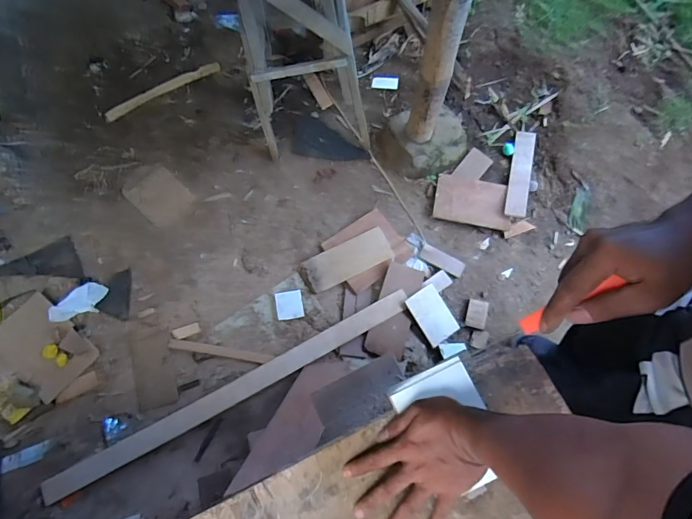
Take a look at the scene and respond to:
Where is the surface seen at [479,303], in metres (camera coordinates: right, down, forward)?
(0.455, 0.150, 1.395)

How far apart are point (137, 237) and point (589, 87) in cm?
178.1

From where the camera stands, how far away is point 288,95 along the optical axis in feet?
5.417

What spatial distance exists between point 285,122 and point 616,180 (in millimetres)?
1230

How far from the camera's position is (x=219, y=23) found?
1693mm

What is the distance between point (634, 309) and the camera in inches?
13.33

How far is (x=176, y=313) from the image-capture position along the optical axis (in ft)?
4.492

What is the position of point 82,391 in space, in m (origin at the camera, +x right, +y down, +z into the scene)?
(-0.845, 0.422, 1.310)

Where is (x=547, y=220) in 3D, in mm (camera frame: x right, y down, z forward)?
(720, -141, 1464)

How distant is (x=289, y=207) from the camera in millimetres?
1480

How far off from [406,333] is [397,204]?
0.469 m

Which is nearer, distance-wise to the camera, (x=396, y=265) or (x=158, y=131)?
(x=396, y=265)

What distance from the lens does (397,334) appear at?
4.320ft

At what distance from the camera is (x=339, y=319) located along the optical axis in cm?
136.3

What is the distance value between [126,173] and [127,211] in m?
0.200

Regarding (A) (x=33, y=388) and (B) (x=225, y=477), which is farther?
(A) (x=33, y=388)

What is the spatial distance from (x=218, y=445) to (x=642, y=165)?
5.644ft

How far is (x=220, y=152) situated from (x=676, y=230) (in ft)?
4.808

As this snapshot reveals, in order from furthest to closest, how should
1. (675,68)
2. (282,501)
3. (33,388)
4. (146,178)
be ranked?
(675,68) → (146,178) → (33,388) → (282,501)

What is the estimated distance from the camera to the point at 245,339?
1346 mm

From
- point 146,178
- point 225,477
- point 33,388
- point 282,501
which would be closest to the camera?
point 282,501

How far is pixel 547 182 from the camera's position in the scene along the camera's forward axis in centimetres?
149.9

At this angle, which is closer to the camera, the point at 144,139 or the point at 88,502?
the point at 88,502
